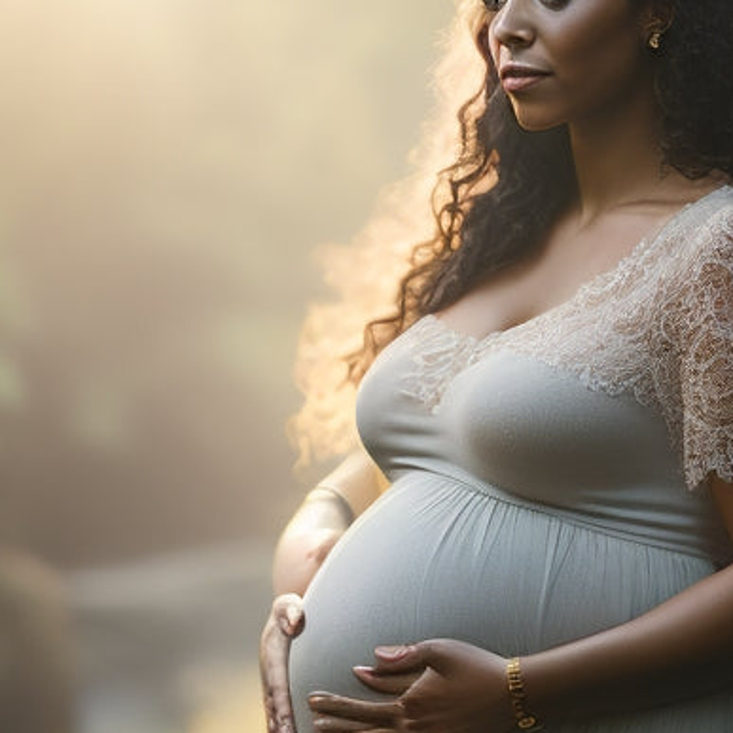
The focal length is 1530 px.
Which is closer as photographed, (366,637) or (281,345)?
(366,637)

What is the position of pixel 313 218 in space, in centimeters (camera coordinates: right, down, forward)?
(-48, -133, 1377)

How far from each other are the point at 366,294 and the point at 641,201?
0.59m

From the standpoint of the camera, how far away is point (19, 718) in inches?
254

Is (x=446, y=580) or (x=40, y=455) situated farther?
(x=40, y=455)

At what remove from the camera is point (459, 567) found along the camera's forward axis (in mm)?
1743

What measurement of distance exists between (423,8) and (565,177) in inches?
355

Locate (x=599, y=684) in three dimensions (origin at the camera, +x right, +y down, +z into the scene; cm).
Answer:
(24, 33, 163)

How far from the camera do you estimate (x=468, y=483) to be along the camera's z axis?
183 centimetres

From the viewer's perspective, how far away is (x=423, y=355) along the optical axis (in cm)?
190

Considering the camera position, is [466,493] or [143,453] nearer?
[466,493]

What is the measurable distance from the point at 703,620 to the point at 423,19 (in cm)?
963

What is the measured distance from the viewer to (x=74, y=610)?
9544mm

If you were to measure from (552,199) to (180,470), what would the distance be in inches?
430

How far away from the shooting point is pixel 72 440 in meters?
12.0

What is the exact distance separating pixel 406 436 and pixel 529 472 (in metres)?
0.22

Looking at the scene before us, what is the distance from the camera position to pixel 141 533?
40.9 ft

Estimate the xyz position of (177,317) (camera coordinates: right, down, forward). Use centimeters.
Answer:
(-161, -42, 1300)

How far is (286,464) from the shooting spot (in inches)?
523

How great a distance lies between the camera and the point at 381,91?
12.5 meters

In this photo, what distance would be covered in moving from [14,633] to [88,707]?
5.81 feet
